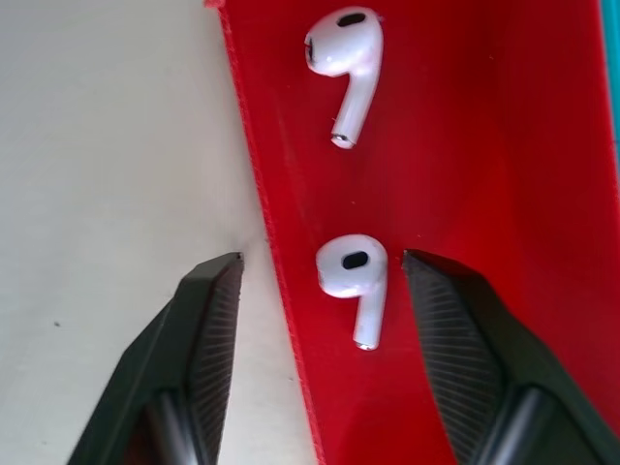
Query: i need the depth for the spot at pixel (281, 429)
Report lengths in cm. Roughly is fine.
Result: 10
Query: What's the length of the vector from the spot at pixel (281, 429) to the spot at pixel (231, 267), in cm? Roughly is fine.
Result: 5
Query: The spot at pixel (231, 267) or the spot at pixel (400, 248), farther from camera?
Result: spot at pixel (400, 248)
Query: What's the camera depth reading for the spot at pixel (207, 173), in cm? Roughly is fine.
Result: 10
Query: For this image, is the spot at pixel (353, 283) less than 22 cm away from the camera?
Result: yes
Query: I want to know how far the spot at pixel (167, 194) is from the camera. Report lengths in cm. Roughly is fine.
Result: 10
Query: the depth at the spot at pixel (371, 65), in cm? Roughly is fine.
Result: 9
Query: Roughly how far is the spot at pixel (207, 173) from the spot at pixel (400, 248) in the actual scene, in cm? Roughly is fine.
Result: 6
